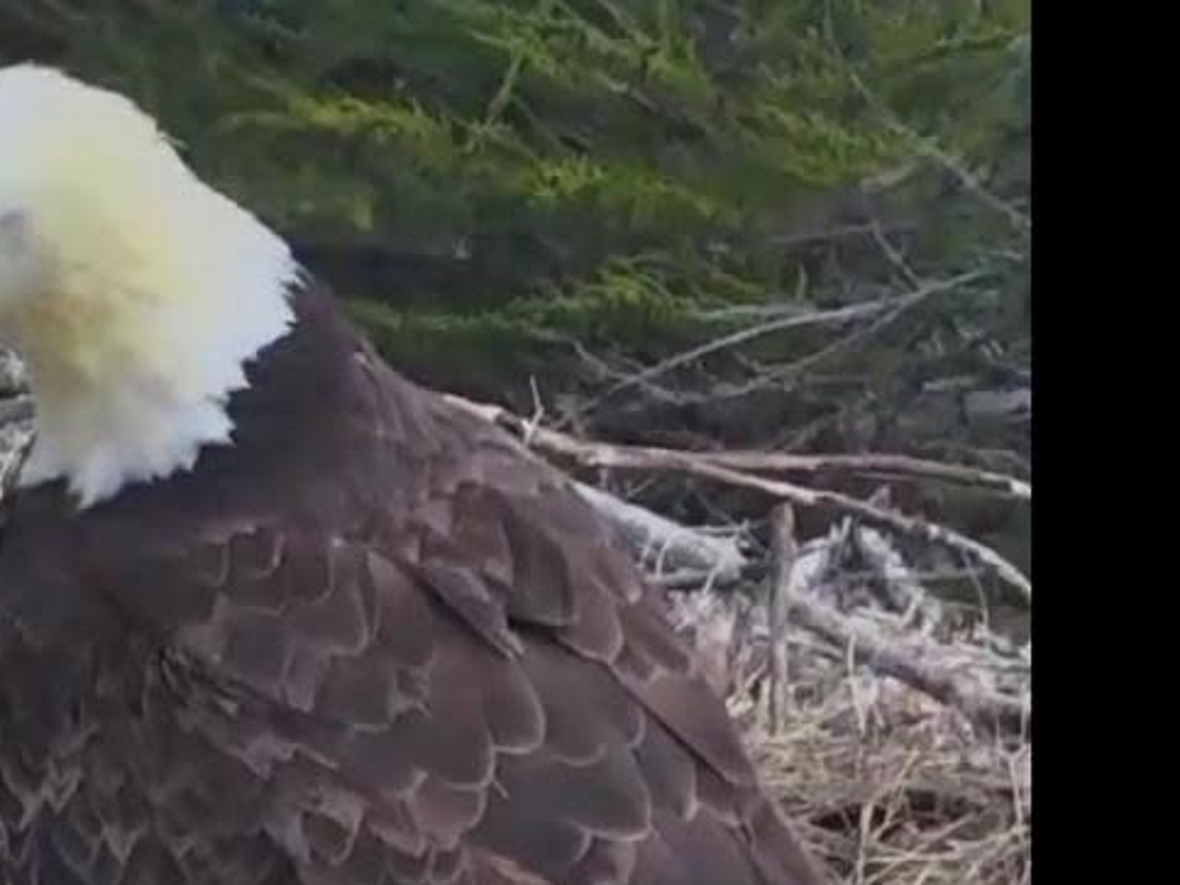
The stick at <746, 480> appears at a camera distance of 1.9 m.
